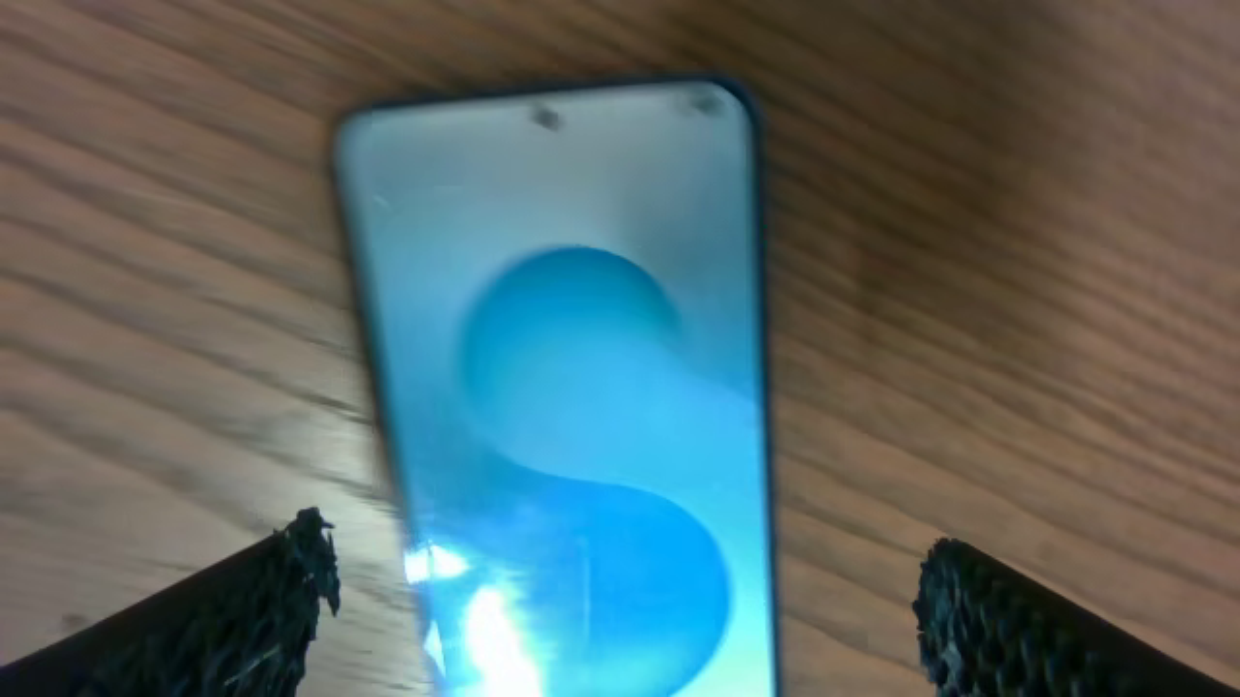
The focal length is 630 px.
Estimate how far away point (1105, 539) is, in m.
0.152
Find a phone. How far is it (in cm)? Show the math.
Pixel: (553, 210)
Edge pixels: (379, 400), (764, 386)
Span in pixels = √((764 - 379)² + (400 - 386)²) = 385 px
Actual span ≈ 7.7 cm
Distance from the camera = focal length × actual span / span in pixels = 630 × 7.7 / 385 = 12.6 cm
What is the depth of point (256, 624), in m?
0.081
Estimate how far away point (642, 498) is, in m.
0.130
